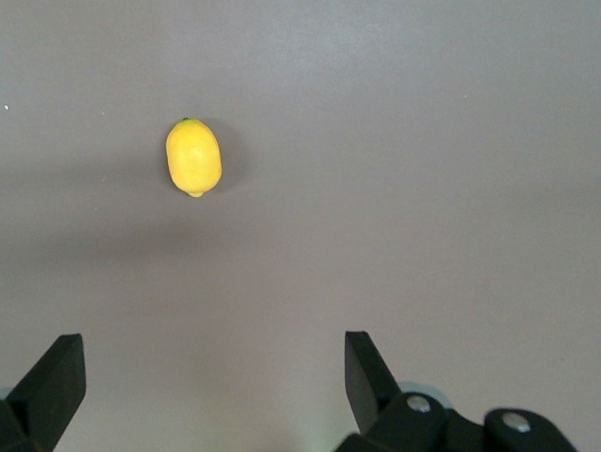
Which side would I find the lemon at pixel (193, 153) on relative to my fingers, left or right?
left
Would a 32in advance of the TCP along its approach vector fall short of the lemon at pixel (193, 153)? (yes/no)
no
